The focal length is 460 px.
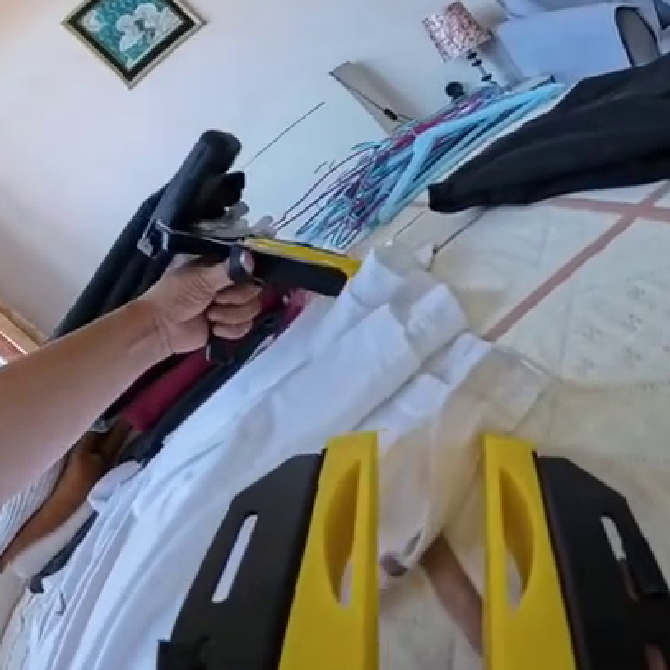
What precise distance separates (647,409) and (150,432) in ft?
2.246

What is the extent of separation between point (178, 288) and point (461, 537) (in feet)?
1.086

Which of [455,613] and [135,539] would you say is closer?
[455,613]

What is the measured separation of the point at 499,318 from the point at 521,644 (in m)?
0.191

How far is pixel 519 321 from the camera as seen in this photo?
0.709ft

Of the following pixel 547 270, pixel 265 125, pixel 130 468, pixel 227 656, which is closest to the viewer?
pixel 227 656

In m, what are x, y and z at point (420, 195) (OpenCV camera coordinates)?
(0.126, -0.228, 0.746)

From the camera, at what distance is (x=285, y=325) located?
0.625m

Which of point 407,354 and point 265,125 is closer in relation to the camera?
point 407,354

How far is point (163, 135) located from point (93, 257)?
2.189 ft

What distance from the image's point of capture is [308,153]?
7.165ft

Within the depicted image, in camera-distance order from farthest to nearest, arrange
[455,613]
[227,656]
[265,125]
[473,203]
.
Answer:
[265,125], [473,203], [455,613], [227,656]

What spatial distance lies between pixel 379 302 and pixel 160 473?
382 millimetres

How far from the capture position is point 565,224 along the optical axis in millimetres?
266

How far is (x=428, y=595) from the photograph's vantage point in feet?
0.464

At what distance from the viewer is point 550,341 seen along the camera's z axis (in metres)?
0.188

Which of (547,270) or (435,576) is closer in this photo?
(435,576)

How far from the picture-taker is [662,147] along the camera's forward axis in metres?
0.210

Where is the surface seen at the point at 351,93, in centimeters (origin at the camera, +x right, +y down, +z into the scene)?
(2.6, -113.9, 212.7)

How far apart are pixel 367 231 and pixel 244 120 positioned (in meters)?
1.678

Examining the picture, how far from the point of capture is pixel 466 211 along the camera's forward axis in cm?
44.7

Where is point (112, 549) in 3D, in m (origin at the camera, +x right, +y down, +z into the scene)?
(-0.258, 0.212, 0.456)

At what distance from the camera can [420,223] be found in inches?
21.61
